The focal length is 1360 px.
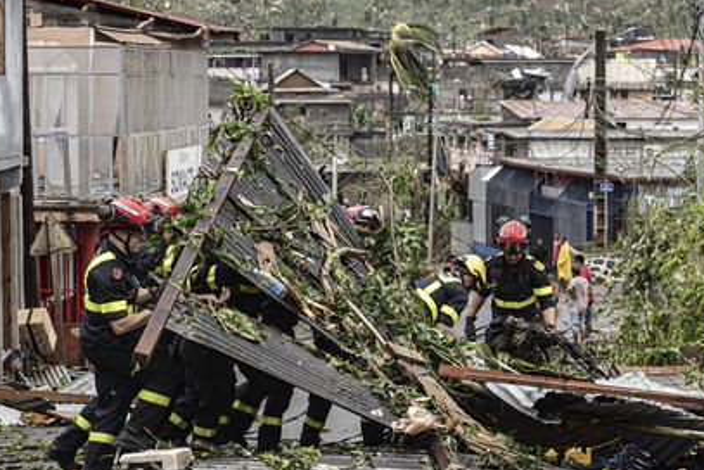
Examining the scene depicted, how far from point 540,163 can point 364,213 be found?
34324 millimetres

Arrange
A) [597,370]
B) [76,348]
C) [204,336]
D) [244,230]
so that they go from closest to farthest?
[204,336] < [244,230] < [597,370] < [76,348]

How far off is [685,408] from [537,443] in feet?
3.49

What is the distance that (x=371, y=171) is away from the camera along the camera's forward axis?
46.5 metres

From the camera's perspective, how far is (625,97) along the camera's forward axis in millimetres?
58531

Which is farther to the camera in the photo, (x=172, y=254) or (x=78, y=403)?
(x=78, y=403)

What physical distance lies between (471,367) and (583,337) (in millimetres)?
11953

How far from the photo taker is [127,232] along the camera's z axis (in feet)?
29.6

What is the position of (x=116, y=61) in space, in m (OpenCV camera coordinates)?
(-4.11, -3.04, 23.77)

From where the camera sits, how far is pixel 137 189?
82.2ft

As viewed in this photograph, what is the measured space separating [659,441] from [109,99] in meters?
16.6

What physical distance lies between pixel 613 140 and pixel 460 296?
32.7 metres

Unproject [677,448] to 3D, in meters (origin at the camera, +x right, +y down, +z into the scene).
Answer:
(2.15, 1.41, 9.06)

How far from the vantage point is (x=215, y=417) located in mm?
10053

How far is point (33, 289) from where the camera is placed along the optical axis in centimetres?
2140

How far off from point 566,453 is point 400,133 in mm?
46053

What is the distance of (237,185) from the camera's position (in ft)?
33.7

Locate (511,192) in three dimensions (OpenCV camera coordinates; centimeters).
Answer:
(547, -146, 4703)

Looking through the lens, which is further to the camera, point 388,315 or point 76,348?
point 76,348

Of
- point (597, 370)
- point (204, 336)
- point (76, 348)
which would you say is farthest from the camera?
point (76, 348)

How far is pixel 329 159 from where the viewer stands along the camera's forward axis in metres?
47.8

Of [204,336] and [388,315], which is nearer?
[204,336]

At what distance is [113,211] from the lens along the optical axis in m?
8.99
